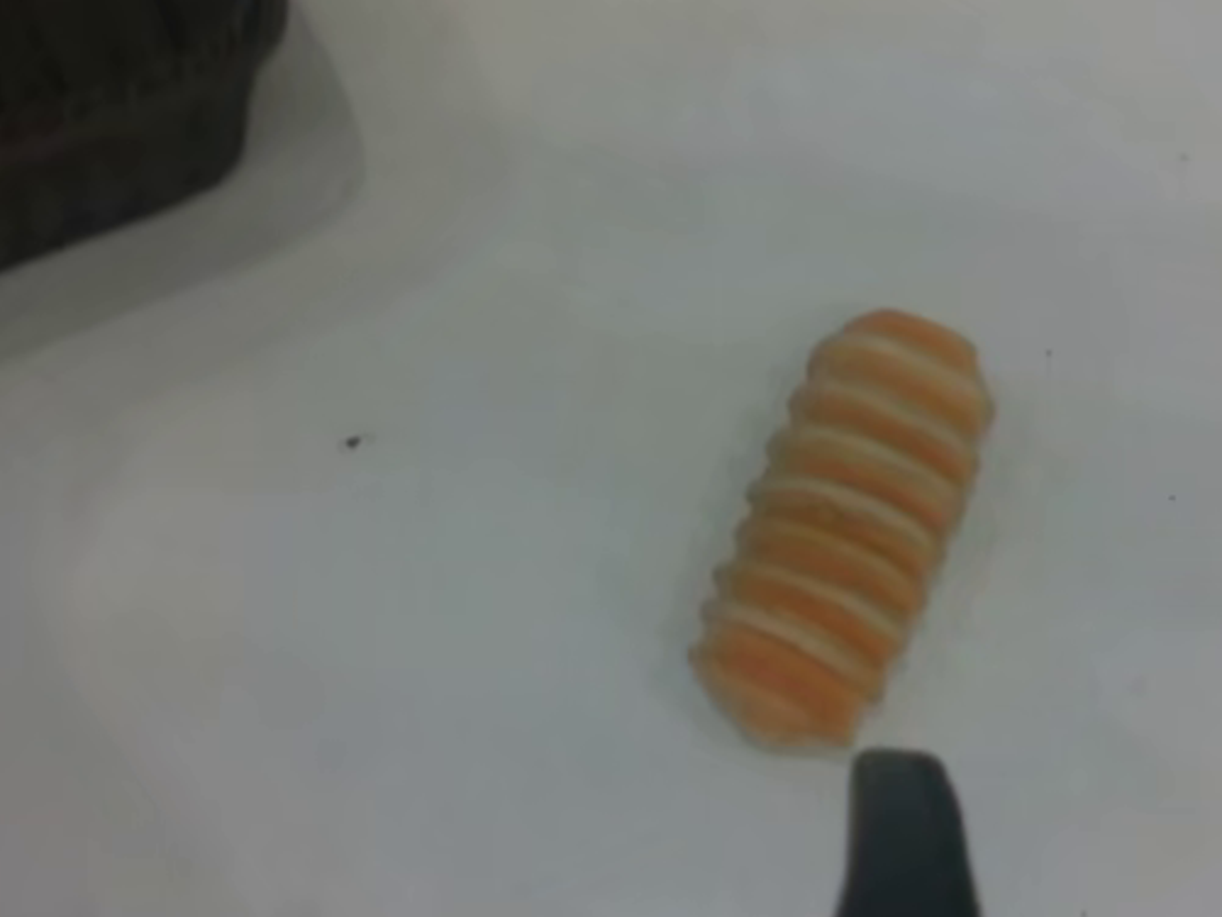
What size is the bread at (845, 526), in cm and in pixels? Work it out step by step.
Actual size ≈ 14.7 cm
Opposite edges: (755, 738), (933, 323)
Size in the image = √((933 − 755)² + (738 − 323)²) = 452 px
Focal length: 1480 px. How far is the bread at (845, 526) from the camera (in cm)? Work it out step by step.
Distance from the camera = focal length × actual size ÷ size in the image = 1480 × 14.7 ÷ 452 = 48.1 cm
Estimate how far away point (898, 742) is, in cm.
45.5
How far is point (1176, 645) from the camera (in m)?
0.463
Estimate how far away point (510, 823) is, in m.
0.451
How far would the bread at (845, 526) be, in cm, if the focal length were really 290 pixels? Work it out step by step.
Distance from the camera = focal length × actual size ÷ size in the image = 290 × 14.7 ÷ 452 = 9.4 cm
